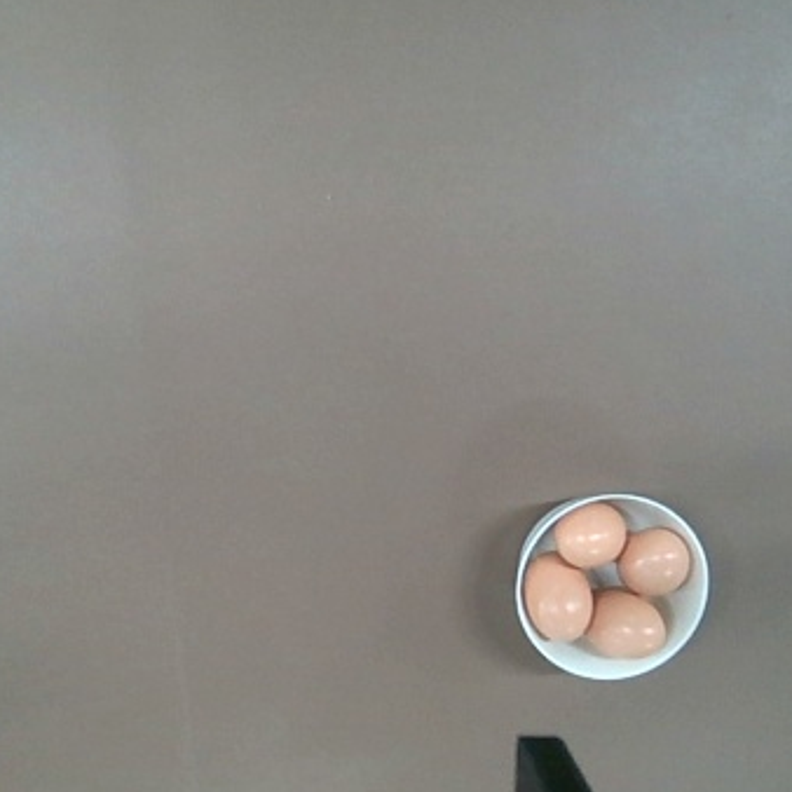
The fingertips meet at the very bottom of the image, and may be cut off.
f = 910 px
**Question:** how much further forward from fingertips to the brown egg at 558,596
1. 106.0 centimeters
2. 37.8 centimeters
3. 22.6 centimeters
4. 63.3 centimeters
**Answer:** 2.

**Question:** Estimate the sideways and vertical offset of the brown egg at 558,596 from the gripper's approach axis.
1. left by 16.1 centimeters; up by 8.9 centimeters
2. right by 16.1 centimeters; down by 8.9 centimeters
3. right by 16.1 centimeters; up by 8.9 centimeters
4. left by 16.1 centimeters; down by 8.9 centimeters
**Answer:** 2.

